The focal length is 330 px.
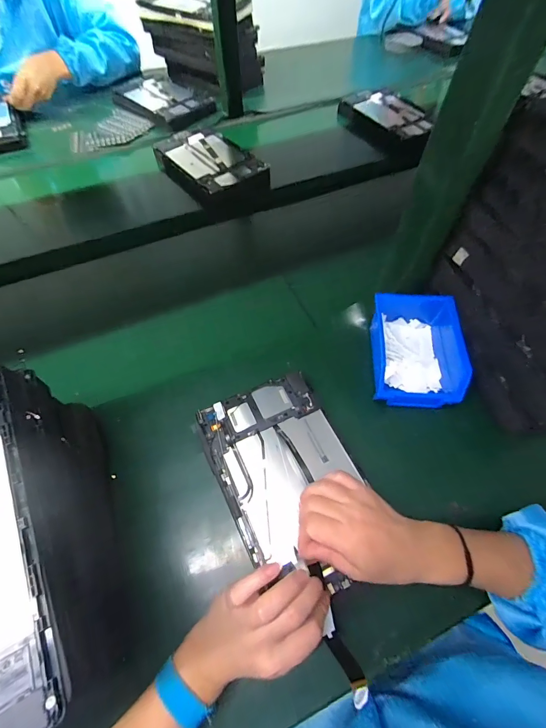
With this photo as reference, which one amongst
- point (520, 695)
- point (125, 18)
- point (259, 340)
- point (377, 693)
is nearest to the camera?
point (520, 695)

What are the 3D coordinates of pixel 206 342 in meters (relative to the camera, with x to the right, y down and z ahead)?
(-0.123, -0.040, 0.613)

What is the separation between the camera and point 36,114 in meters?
0.857

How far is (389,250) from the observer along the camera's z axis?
1.643 ft

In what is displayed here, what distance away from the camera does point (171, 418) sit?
601mm

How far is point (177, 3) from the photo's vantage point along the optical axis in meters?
0.861

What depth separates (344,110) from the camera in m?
0.912

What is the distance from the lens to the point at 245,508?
1.189ft

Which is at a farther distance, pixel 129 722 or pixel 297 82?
pixel 297 82

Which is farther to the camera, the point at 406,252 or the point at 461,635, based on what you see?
the point at 406,252

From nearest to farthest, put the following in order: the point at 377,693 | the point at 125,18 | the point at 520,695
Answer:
1. the point at 520,695
2. the point at 377,693
3. the point at 125,18

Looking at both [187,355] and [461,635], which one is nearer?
[461,635]

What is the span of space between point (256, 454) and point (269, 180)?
2.062 ft

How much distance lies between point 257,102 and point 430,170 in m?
0.893

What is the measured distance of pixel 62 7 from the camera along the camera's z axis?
3.051 feet

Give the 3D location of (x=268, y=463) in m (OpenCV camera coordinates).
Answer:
(-0.005, 0.117, 0.388)

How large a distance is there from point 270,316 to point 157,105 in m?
0.755

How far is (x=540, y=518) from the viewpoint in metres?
0.329

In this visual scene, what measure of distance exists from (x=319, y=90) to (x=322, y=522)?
137.1cm

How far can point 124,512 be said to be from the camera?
0.523 meters

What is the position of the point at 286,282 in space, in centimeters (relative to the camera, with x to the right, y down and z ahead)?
(2.5, -14.8, 59.7)

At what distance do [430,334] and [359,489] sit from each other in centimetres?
28.2

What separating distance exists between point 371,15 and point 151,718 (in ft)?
6.748
